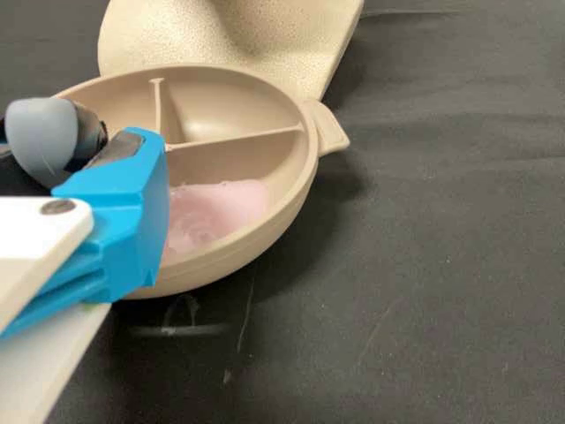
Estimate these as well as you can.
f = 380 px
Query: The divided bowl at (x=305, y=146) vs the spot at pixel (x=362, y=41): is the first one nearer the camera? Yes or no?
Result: yes
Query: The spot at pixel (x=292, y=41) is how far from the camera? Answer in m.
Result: 0.277 meters
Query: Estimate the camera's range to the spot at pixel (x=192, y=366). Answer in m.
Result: 0.169 meters
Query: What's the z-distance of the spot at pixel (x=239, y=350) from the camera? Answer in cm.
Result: 17.2 centimeters
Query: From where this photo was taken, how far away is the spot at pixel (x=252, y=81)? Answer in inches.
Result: 9.5 inches
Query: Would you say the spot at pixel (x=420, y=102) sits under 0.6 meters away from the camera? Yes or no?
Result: yes
